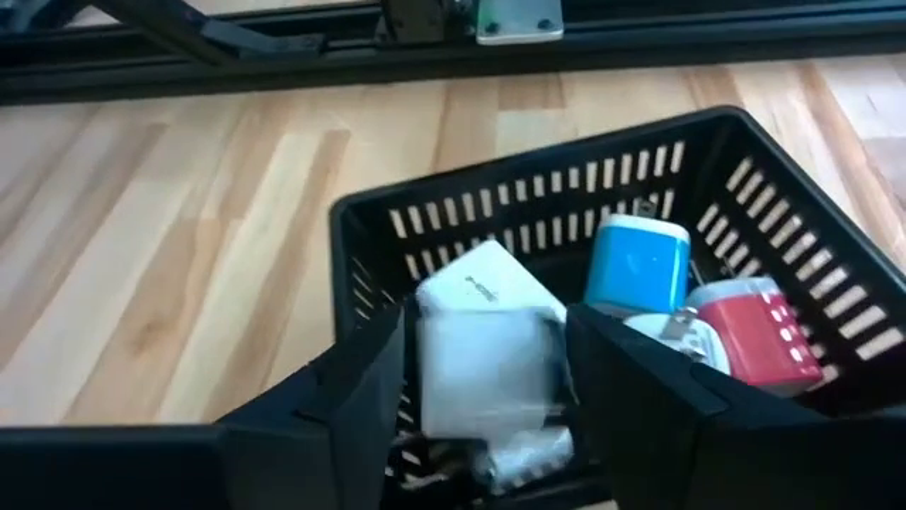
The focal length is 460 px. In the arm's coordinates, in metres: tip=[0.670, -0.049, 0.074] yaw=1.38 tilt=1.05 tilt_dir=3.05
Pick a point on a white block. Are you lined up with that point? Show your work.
White block: at (487, 360)
Where the gripper would land if lowered vertically: (502, 367)
Error right in the image ~ -0.004 m
Error up in the image ~ 0.003 m
Image right, in the arm's axes = (cos(yaw), sin(yaw)) = (cos(1.38), sin(1.38)) = (0.190, 0.982)
Image up, in the arm's axes = (-sin(yaw), cos(yaw)) = (-0.982, 0.190)
Move = error right * image right + error up * image up = -0.004 * (0.190, 0.982) + 0.003 * (-0.982, 0.190) = (-0.004, -0.003) m
Goal = tip + move = (0.670, -0.049) + (-0.004, -0.003) = (0.666, -0.052) m
Distance to move = sqrt((-0.004)**2 + (-0.003)**2) = 0.005 m
Lined up (within 0.02 m)? 0.005 < 0.02, so yes
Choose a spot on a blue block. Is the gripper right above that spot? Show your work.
Blue block: at (636, 265)
Where the gripper would land if lowered vertically: (502, 367)
Error right in the image ~ 0.046 m
Error up in the image ~ 0.038 m
Image right, in the arm's axes = (cos(yaw), sin(yaw)) = (cos(1.38), sin(1.38)) = (0.190, 0.982)
Image up, in the arm's axes = (-sin(yaw), cos(yaw)) = (-0.982, 0.190)
Move = error right * image right + error up * image up = 0.046 * (0.190, 0.982) + 0.038 * (-0.982, 0.190) = (-0.029, 0.052) m
Goal = tip + move = (0.670, -0.049) + (-0.029, 0.052) = (0.641, 0.003) m
Distance to move = sqrt((-0.029)**2 + 0.052**2) = 0.060 m
Lined up (within 0.02 m)? 0.060 >= 0.02, so no
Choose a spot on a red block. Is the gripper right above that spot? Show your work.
Red block: at (743, 329)
Where the gripper would land if lowered vertically: (502, 367)
Error right in the image ~ 0.071 m
Error up in the image ~ 0.013 m
Image right, in the arm's axes = (cos(yaw), sin(yaw)) = (cos(1.38), sin(1.38)) = (0.190, 0.982)
Image up, in the arm's axes = (-sin(yaw), cos(yaw)) = (-0.982, 0.190)
Move = error right * image right + error up * image up = 0.071 * (0.190, 0.982) + 0.013 * (-0.982, 0.190) = (0.001, 0.072) m
Goal = tip + move = (0.670, -0.049) + (0.001, 0.072) = (0.671, 0.023) m
Distance to move = sqrt(0.001**2 + 0.072**2) = 0.072 m
Lined up (within 0.02 m)? 0.072 >= 0.02, so no
